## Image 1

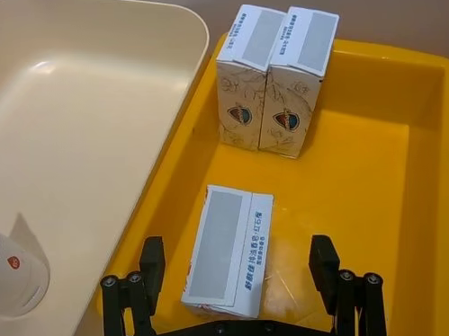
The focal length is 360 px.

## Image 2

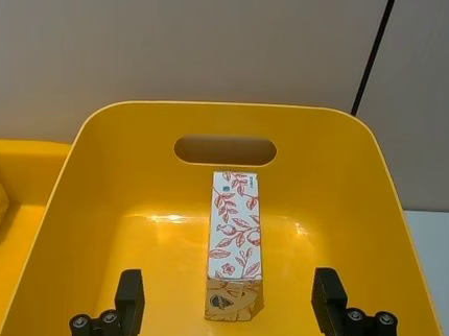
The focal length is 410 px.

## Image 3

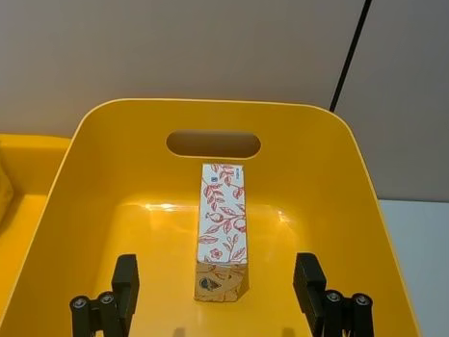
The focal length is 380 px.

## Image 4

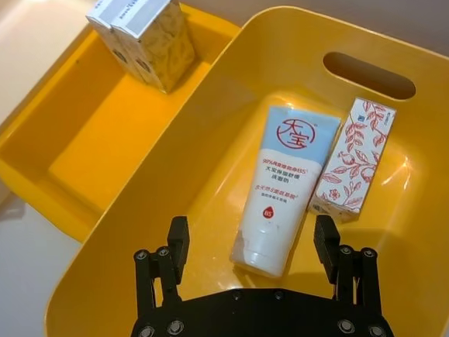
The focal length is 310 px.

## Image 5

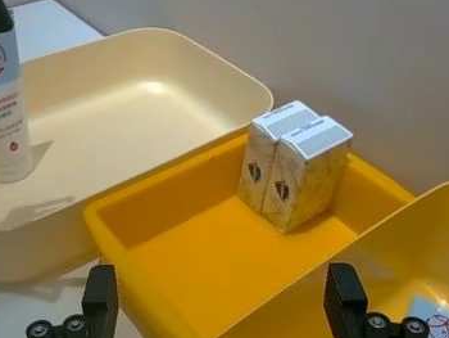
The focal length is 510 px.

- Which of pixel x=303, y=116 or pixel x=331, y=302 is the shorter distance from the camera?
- Pixel x=331, y=302.
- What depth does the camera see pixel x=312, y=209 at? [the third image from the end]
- 34.7 centimeters.
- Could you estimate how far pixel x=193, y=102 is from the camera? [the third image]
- 30.2 centimeters.
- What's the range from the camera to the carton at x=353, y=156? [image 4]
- 24.3 centimeters.
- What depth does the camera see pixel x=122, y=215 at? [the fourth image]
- 22.0 centimeters.
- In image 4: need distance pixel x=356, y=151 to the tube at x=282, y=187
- 6.9 centimeters.
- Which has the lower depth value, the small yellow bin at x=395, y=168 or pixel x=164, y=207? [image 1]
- Pixel x=164, y=207.
